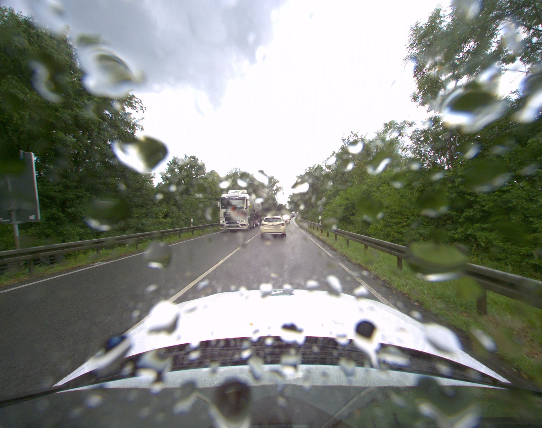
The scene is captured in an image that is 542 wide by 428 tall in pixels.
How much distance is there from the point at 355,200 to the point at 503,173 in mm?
9655

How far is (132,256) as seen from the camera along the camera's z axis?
7662 mm

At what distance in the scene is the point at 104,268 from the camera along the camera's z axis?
20.1ft

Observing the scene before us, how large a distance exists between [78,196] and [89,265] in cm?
636

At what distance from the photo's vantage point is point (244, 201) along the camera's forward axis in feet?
65.6

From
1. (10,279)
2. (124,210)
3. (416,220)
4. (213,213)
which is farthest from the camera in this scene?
(213,213)

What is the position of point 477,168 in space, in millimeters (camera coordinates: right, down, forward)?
(7072, -1537, 7085)

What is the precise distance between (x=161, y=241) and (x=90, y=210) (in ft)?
12.1

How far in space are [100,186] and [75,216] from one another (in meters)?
2.04

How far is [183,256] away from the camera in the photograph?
24.9 feet

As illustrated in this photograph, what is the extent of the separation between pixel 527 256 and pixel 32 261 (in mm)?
12956

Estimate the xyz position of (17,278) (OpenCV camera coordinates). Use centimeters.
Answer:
(-672, 169, 531)

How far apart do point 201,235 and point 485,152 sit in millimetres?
16501

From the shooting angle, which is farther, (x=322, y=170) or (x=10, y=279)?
(x=322, y=170)

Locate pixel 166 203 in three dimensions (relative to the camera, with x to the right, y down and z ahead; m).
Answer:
(-9.92, -0.82, 18.55)

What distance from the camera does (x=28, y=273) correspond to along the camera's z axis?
554 cm

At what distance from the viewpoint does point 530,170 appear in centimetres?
504

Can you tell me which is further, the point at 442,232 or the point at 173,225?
the point at 173,225

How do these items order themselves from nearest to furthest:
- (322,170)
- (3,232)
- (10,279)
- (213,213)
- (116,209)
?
(10,279)
(3,232)
(116,209)
(213,213)
(322,170)

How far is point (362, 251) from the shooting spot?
7273 millimetres

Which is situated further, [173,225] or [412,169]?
[173,225]

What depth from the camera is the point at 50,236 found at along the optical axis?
891cm

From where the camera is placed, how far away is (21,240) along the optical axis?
277 inches
